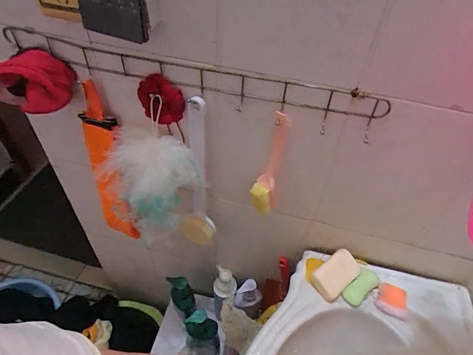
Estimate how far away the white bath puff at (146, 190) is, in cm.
57.0
